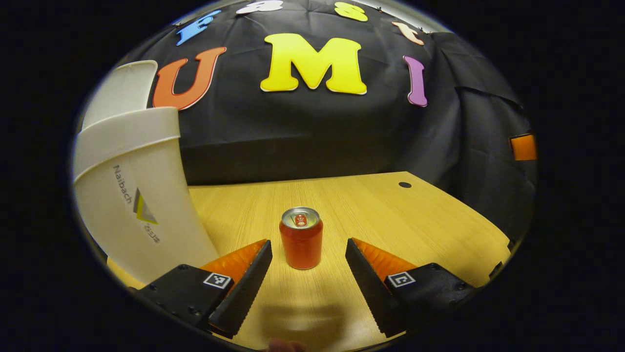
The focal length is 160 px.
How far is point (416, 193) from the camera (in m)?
0.45
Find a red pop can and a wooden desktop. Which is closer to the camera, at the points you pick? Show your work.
Red pop can: at (301, 238), depth ≈ 18.2 cm
Wooden desktop: at (381, 210), depth ≈ 37.1 cm
Comparison: 18.2 < 37.1
Closer to the camera: red pop can
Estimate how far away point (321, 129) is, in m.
0.45
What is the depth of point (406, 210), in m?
0.36
